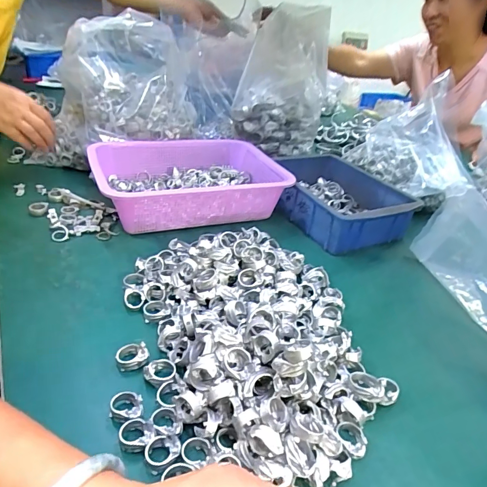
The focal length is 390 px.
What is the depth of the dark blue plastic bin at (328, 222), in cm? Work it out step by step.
Opposite edges: (276, 159), (406, 229)
True size ≈ 26.4 cm
Size in the image = √((406 - 276)² + (229 - 159)²) = 148 px
Depth = focal length · true size / size in the image = 390 · 26.4 / 148 = 69.6 cm
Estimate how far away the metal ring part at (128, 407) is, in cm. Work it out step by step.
Opposite edges: (109, 407), (143, 407)
True size ≈ 2.8 cm
Size in the image = 143 - 109 = 34 px
Depth = focal length · true size / size in the image = 390 · 2.8 / 34 = 32.1 cm
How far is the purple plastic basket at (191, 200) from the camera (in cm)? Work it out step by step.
Opposite edges: (97, 185), (296, 181)
True size ≈ 34.1 cm
Size in the image = √((296 - 97)² + (185 - 181)²) = 199 px
Depth = focal length · true size / size in the image = 390 · 34.1 / 199 = 66.8 cm
